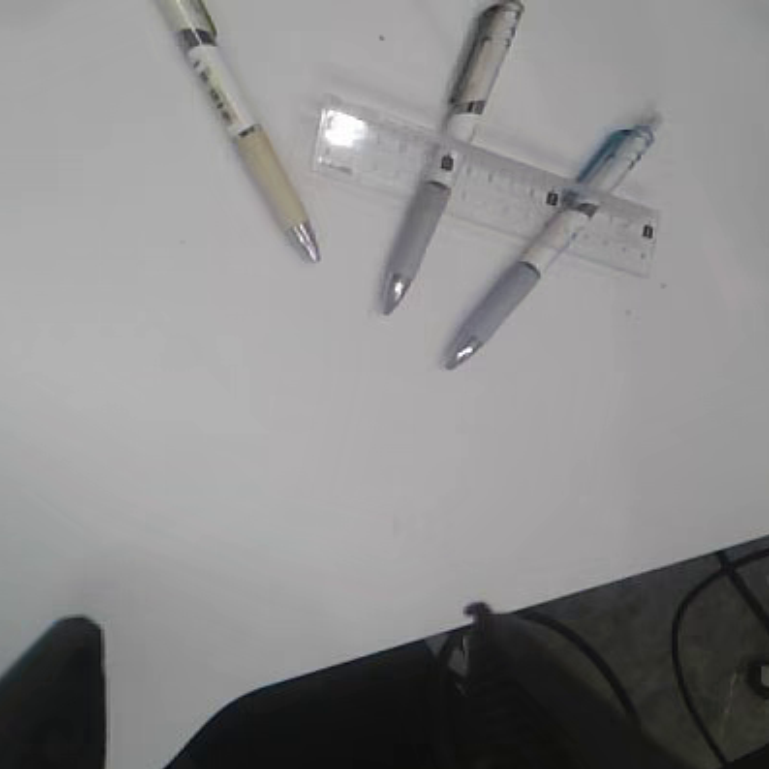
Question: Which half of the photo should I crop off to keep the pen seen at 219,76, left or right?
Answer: Right.

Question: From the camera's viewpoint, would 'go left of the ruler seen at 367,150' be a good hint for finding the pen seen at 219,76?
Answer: Yes.

